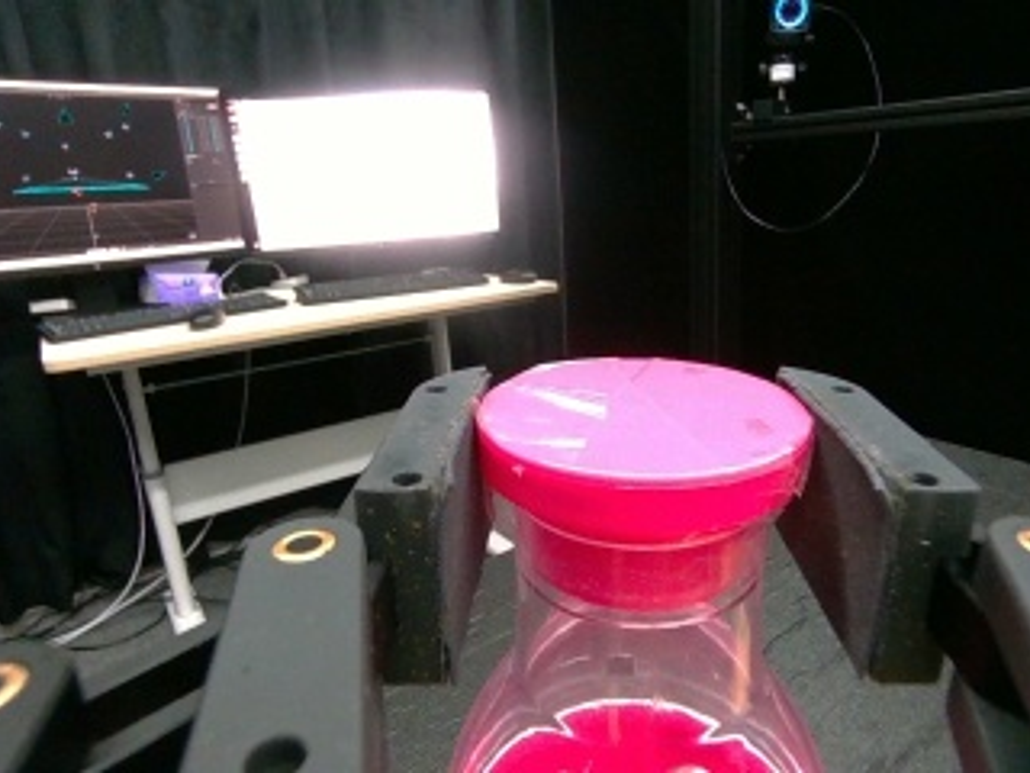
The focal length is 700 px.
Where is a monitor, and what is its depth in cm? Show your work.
Position in the image: (49, 175)
Endpoints: (64, 85), (64, 268)
Span in the image = 268 - 85 = 183 px
True span ≈ 35.3 cm
Distance from the camera = focal length × true span / span in the image = 700 × 35.3 / 183 = 135.0 cm
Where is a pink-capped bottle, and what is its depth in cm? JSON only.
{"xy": [645, 452], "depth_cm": 7.6}
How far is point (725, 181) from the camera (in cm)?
138.1
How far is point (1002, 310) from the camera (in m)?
1.08
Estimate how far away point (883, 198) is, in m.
1.20
